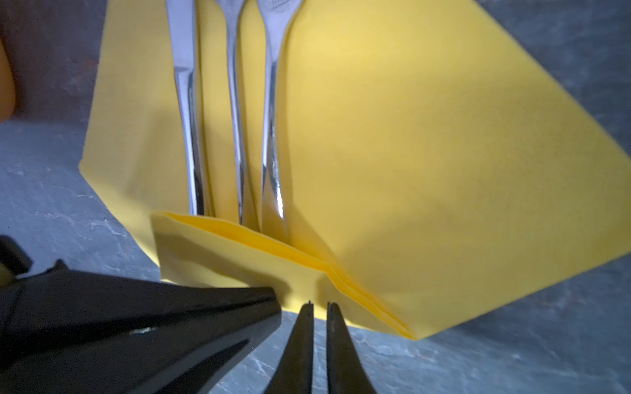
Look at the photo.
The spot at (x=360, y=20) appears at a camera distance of 7.0 centimetres.
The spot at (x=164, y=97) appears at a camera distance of 10.9 centimetres.
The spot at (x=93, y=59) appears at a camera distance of 12.2 centimetres.
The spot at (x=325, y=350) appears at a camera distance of 6.8 centimetres.
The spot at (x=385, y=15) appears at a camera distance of 6.8 centimetres.
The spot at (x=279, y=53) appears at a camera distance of 8.0 centimetres.
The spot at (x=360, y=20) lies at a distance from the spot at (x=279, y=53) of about 2.9 centimetres.
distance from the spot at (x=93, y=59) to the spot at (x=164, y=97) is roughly 5.5 centimetres
